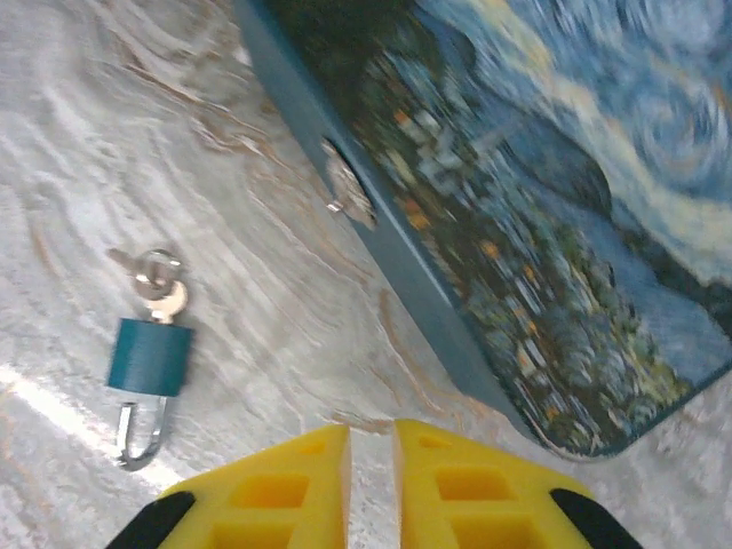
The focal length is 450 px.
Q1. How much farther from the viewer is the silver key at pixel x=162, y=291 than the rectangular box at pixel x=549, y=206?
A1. 2.5 in.

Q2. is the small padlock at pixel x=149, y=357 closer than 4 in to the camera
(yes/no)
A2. No.

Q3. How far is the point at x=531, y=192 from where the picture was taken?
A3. 4.0 in.

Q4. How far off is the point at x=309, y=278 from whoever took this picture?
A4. 6.7 in.

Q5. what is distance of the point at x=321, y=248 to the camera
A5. 6.8 in.

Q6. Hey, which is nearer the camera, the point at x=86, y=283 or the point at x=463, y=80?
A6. The point at x=463, y=80.

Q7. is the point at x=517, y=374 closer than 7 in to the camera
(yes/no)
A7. Yes.

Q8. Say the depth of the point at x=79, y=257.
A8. 6.5 in.

